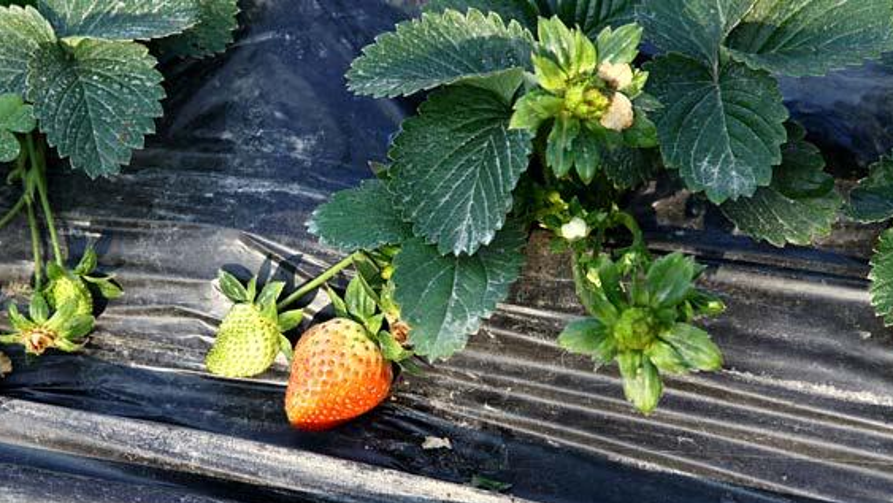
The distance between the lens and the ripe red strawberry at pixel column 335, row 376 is 65 cm.
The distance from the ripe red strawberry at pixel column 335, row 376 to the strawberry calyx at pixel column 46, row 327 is 11 cm.
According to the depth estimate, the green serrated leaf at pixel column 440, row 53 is 62 cm from the camera.
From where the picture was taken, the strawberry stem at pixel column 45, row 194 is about 71 cm away.
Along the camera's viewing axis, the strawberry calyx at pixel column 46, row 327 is 68 cm out.
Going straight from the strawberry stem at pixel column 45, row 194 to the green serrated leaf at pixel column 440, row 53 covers 17 cm.
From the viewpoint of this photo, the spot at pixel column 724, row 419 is 64 cm away.
